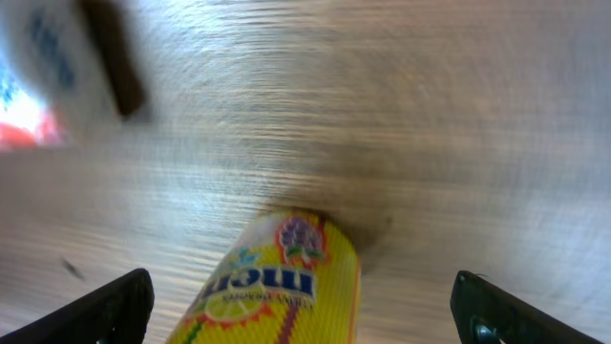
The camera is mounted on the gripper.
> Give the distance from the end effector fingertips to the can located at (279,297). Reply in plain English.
From the end effector fingertips to the can located at (279,297) it is 0.4 inches.
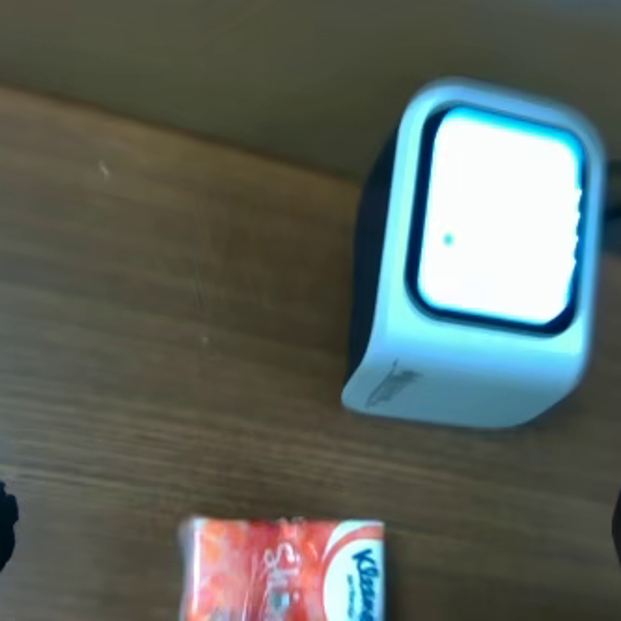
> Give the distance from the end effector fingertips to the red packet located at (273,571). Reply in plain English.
From the end effector fingertips to the red packet located at (273,571) it is 6.1 inches.
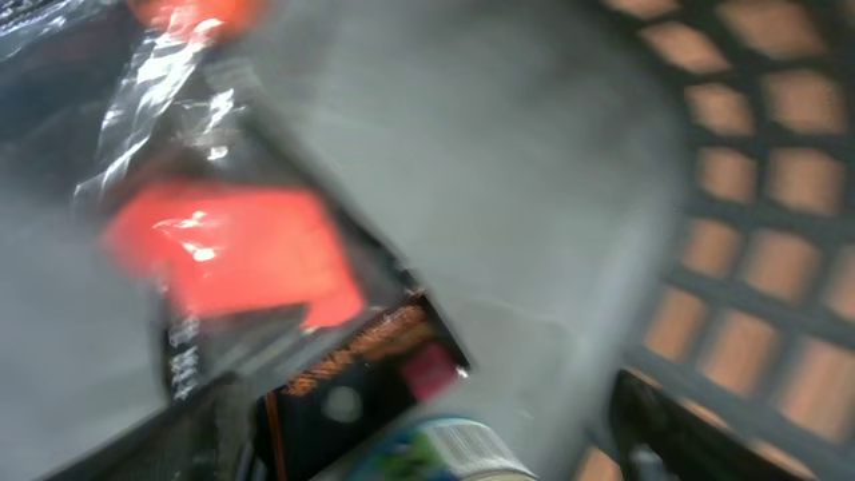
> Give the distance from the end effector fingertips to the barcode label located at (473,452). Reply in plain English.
From the end effector fingertips to the barcode label located at (473,452) it is 2.4 inches.
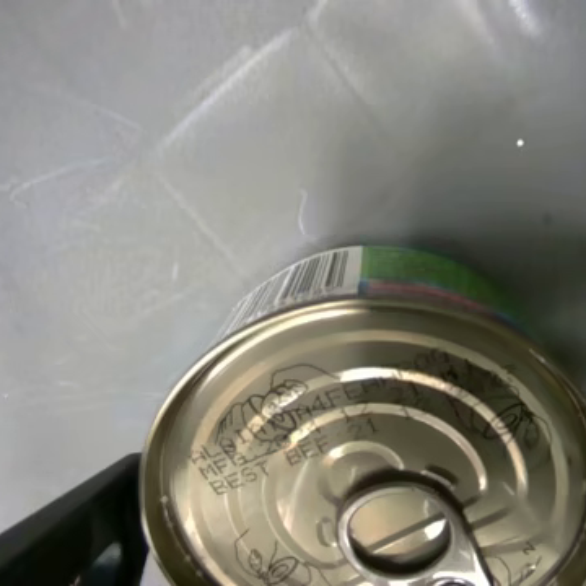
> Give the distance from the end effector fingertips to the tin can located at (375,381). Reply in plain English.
From the end effector fingertips to the tin can located at (375,381) it is 1.3 inches.
